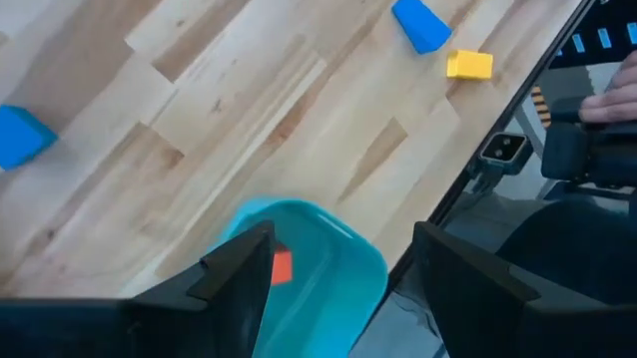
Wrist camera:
Guess how far the green tray at pixel (x=342, y=263) is from the lens.
(A) 60.1 cm (B) 33.8 cm (C) 106.6 cm
Answer: (B)
please estimate depth for the spot at pixel (x=176, y=72)
(A) 26.3 cm (B) 56.6 cm
Answer: (A)
Can you estimate how far the green tray at pixel (x=342, y=263) is from the spot at pixel (x=50, y=205)?
(A) 41.0 cm (B) 25.6 cm
Answer: (B)
Given the spot at pixel (x=50, y=205) and the spot at pixel (x=531, y=30), return the one closer to the camera.
(A) the spot at pixel (x=531, y=30) (B) the spot at pixel (x=50, y=205)
Answer: (B)
Estimate depth: the spot at pixel (x=177, y=154).
(A) 27.5 cm (B) 13.8 cm
Answer: (A)
How much extra distance from the camera does the spot at pixel (x=602, y=138) have compared with the spot at pixel (x=32, y=153)?
(A) 4.3 cm (B) 17.2 cm (C) 2.1 cm (D) 8.6 cm
Answer: (D)
How far apart, point to point, are the spot at pixel (x=456, y=56) and the spot at pixel (x=531, y=30)?
(A) 15.9 cm (B) 8.1 cm (C) 31.2 cm (D) 61.0 cm
Answer: (A)
How far off is the spot at pixel (x=456, y=56) from whoever took this picture?
(A) 76.0 cm (B) 18.4 cm (C) 37.4 cm (D) 154.5 cm
Answer: (C)
